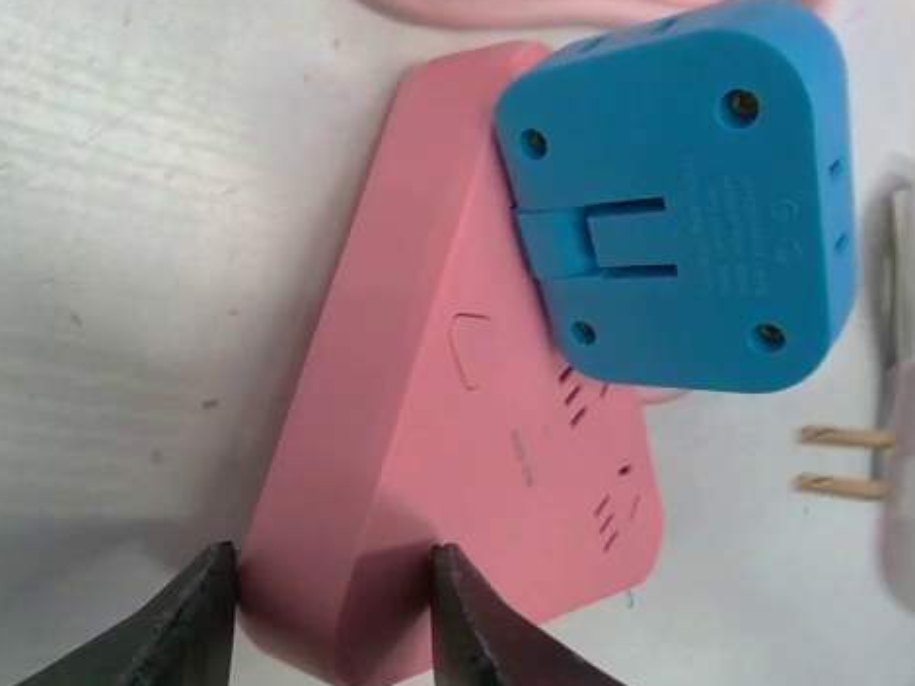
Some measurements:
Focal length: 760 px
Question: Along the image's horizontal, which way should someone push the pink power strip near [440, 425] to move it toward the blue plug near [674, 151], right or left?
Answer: right

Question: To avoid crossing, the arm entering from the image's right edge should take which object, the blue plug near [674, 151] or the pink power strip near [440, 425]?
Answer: the blue plug

